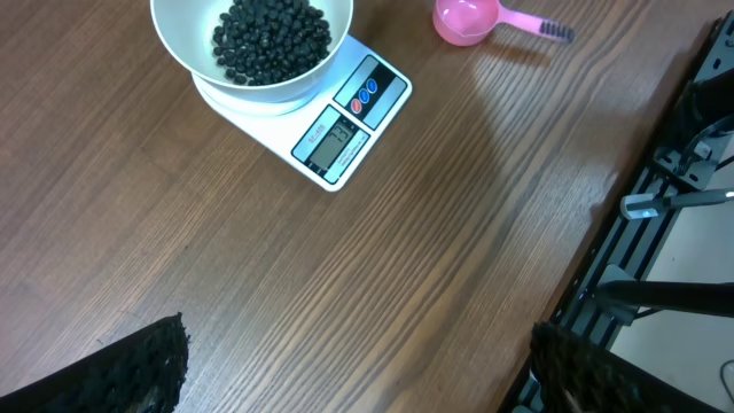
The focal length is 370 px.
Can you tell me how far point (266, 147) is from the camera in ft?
1.288

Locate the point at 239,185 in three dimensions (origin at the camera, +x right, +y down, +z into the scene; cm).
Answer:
(-13.3, -2.3, 38.4)

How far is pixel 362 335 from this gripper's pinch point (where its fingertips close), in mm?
292

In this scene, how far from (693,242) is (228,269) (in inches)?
20.32

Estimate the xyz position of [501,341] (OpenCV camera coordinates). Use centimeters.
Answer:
(13.9, 13.9, 38.5)

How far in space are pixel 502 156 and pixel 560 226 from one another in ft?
0.329

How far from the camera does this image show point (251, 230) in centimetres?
37.8

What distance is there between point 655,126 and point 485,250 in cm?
26.7

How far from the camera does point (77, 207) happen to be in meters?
0.365

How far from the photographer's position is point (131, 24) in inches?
15.78

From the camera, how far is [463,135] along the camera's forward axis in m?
0.418

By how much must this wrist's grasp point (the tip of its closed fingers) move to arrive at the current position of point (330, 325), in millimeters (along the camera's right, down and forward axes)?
(-36, 83, 275)

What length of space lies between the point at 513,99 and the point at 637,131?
158mm

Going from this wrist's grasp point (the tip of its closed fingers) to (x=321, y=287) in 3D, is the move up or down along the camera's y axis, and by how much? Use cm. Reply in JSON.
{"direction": "down", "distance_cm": 4.6}

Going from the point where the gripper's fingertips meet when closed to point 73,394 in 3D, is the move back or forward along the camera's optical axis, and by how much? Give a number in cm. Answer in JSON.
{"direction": "back", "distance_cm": 3.5}

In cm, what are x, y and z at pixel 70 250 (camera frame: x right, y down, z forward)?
(-29.0, 4.2, 35.8)

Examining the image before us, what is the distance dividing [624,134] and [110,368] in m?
0.525

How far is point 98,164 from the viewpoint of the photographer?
0.373m

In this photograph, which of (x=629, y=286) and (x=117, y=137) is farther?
(x=117, y=137)

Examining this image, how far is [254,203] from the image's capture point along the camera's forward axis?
38.2cm

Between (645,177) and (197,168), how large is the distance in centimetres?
48.7

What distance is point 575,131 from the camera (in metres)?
0.433

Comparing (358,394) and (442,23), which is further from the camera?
(442,23)

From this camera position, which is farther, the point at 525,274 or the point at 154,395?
the point at 525,274

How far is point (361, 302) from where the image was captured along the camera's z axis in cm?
37.7
